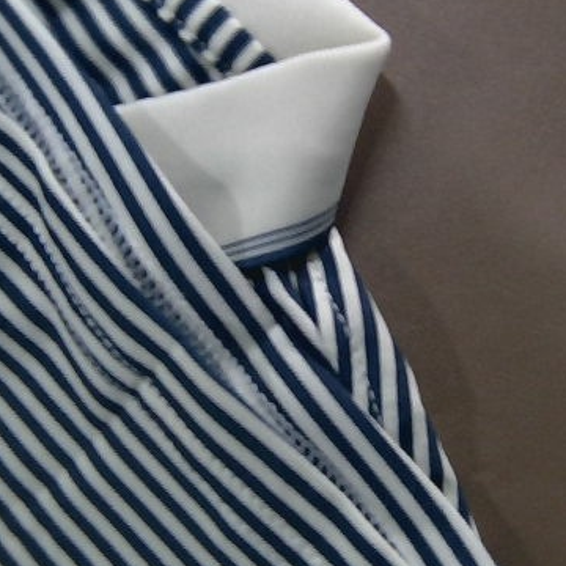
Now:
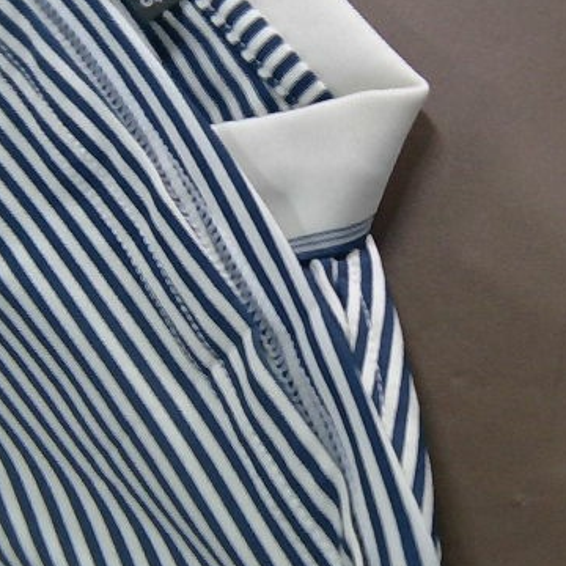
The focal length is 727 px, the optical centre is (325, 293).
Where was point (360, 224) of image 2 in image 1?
moved
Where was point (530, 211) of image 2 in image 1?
[556, 260]
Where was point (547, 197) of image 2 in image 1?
out of view
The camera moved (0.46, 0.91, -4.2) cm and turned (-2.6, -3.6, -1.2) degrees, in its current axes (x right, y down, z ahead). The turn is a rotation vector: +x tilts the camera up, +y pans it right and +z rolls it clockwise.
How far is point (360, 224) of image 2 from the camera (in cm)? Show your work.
Match in image 1: it moved, so can't triangulate
Estimated depth ≈ 19.2 cm
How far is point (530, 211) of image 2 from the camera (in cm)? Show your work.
Match in image 1: (556, 260)
Lens distortion: small
Without the rotation = (556, 260) rotated by (2.6, 3.6, 1.2) degrees = (609, 231)
Parallax in x = 609 - 530 = 79 px
Pixels from centre = 609 - 325 = 284 px
Depth = (focal length × move right - pixels from centre × move ahead) / parallax = (727 × 0.46 - 284 × (-4.2)) / 79 = (334.42 - (-1192.8)) / 79 = 1527.22 / 79 = 19.3 cm
